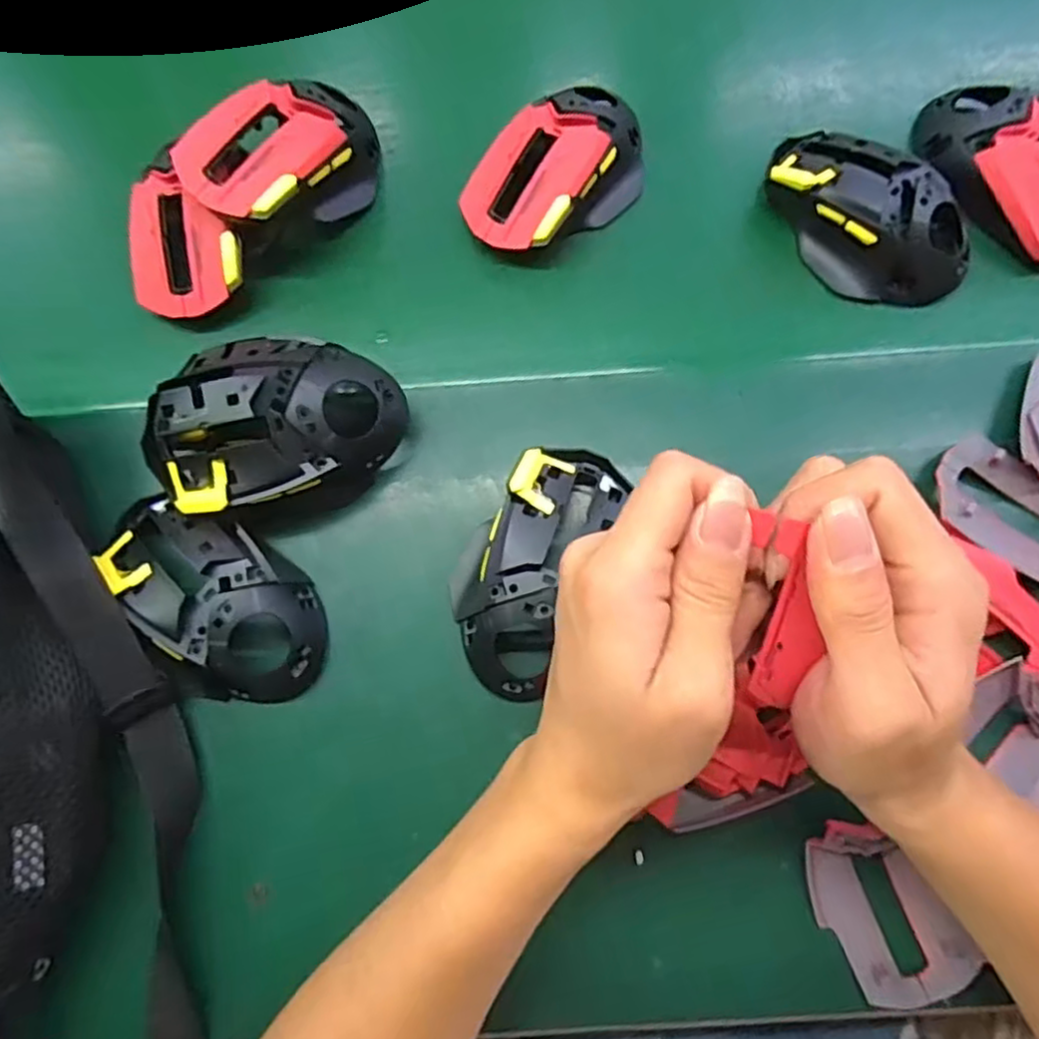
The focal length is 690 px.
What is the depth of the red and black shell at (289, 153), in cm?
37.5
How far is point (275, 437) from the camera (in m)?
0.305
